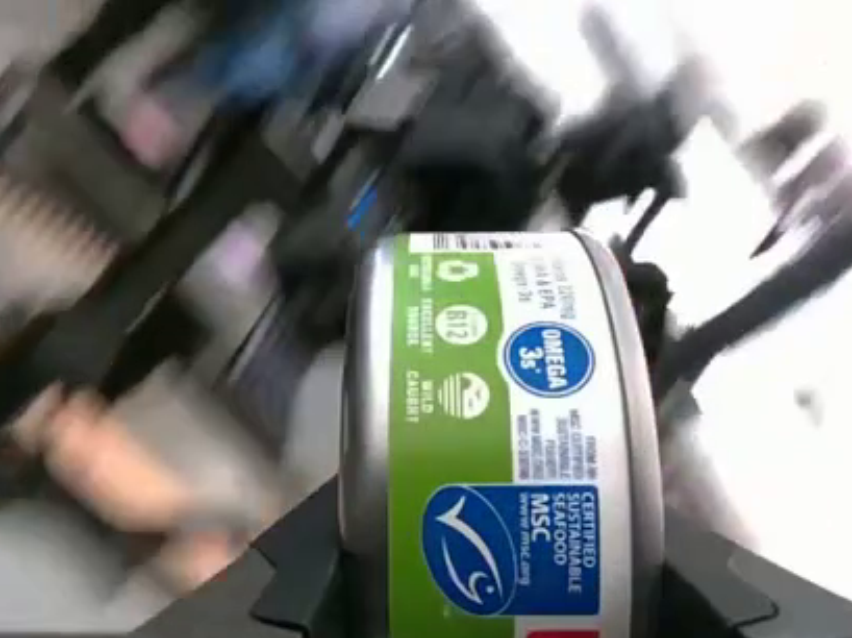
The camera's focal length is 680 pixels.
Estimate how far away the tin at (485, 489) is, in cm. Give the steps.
Physical span ~ 3.5 cm
Endpoints: (342, 489), (659, 489)
Span in pixels = 659 - 342 = 317 px
Distance = focal length * physical span / span in pixels = 680 * 3.5 / 317 = 7.5 cm
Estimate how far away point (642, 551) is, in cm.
7.1
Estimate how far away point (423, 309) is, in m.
0.086
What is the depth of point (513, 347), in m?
0.081
